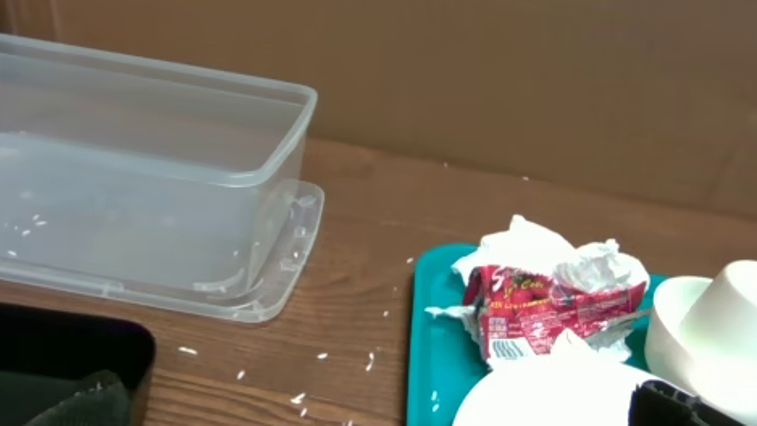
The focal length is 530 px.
How much left-right adjustment before the fingers are lined up with the red wrapper at (528,305), in meters?
Right by 0.095 m.
Compute the distance along the gripper's forward axis from the finger tips to the red wrapper at (528,305). [meters]
0.206 m.
